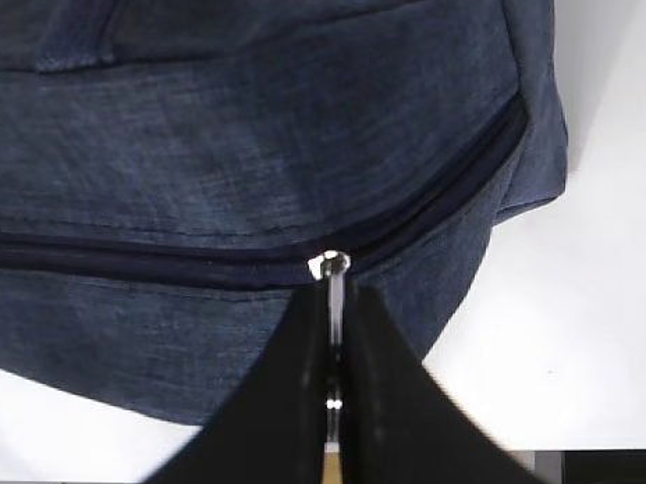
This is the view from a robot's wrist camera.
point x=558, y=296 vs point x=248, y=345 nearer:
point x=248, y=345
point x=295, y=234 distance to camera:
16 centimeters
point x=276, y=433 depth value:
8 centimeters
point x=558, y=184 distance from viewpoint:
30 centimeters
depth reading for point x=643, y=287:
32 centimeters
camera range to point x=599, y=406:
36 centimeters
